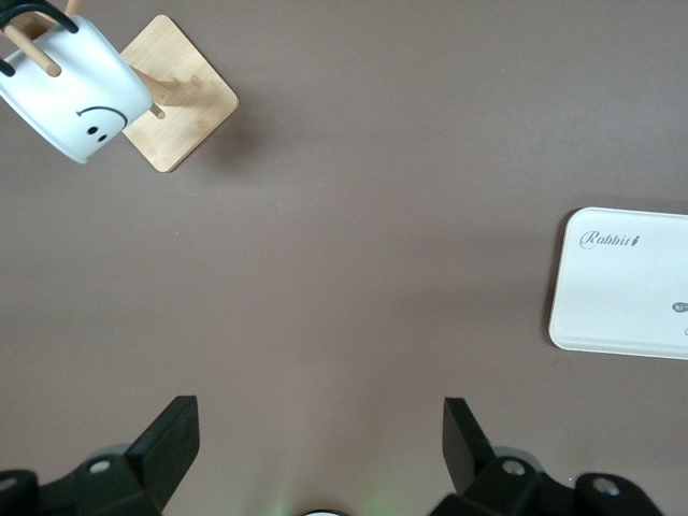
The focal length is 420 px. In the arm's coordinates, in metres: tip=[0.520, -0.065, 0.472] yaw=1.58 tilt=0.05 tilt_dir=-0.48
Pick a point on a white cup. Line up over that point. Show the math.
White cup: pixel (80, 108)
Going straight down, the gripper lands at: (348, 261)
Gap right in the picture ≈ -0.202 m
Gap up in the picture ≈ 0.163 m
Picture right, in the arm's axes = (cos(yaw), sin(yaw)) = (cos(1.58), sin(1.58)) = (-0.009, 1.000)
Picture up, in the arm's axes = (-sin(yaw), cos(yaw)) = (-1.000, -0.009)
Move = gap right · picture right + gap up · picture up = -0.202 · (-0.009, 1.000) + 0.163 · (-1.000, -0.009) = (-0.161, -0.203) m
Goal = tip + move = (0.520, -0.065) + (-0.161, -0.203) = (0.359, -0.268) m
Distance to move = √((-0.161)² + (-0.203)²) = 0.259 m
Lined up already (within 0.02 m)? 0.259 ≥ 0.02, so no
